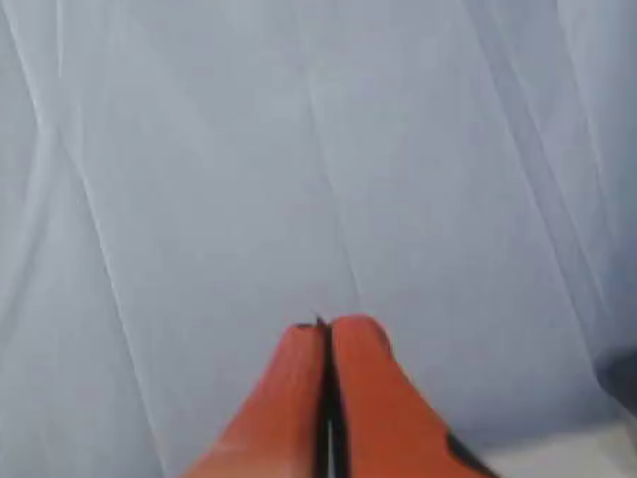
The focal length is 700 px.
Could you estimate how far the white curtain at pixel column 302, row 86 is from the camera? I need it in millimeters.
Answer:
Approx. 679 mm
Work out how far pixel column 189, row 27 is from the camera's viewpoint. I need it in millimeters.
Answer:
Approx. 673 mm
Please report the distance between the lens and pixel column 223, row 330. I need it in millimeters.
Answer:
Approx. 733 mm
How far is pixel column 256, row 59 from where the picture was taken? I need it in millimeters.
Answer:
Approx. 676 mm
